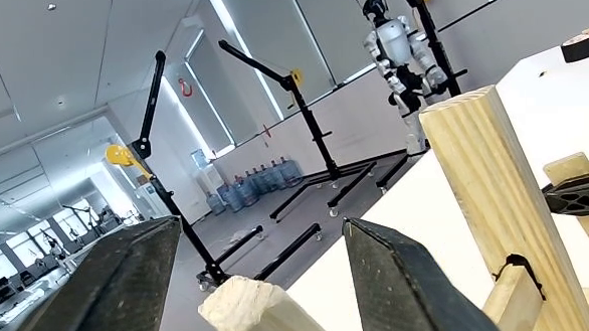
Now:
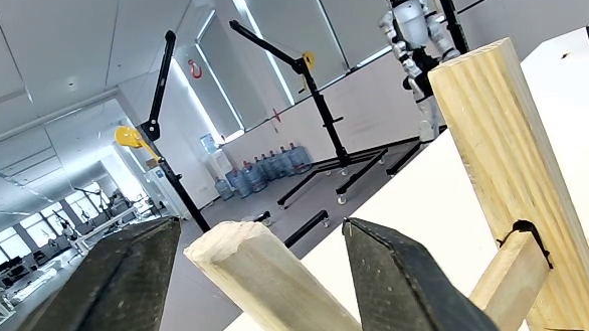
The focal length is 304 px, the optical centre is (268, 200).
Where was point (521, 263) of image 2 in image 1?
[517, 297]
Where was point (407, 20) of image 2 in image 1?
[390, 39]
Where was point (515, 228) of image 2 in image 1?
[508, 262]
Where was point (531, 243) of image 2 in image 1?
[524, 277]
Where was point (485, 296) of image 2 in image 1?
out of view
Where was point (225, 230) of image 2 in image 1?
[241, 289]
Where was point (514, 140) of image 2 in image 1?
[503, 180]
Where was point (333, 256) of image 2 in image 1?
[330, 276]
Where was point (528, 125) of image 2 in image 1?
[516, 167]
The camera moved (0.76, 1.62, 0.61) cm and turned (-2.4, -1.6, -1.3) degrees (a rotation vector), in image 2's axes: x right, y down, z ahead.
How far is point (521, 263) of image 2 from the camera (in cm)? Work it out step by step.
In image 1: (517, 297)
Lens distortion: small
Corrected for the turn = (517, 297) rotated by (2.4, 1.6, 1.3) degrees = (526, 291)
Disparity in y = 291 - 263 = 28 px
Pixels from centre = 291 - 200 = 91 px
Depth = (focal length × move down - pixels from centre × move ahead) / disparity = (304 × 1.62 - 91 × 0.61) / 28 = (492.48 - 55.51) / 28 = 436.97 / 28 = 15.6 cm
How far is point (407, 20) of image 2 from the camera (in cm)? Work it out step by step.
In image 1: (390, 39)
Lens distortion: small
Corrected for the turn = (390, 39) rotated by (2.4, 1.6, 1.3) degrees = (407, 23)
Disparity in y = 23 - 20 = 3 px, too small to triangulate
Estimated depth ≈ 181.5 cm
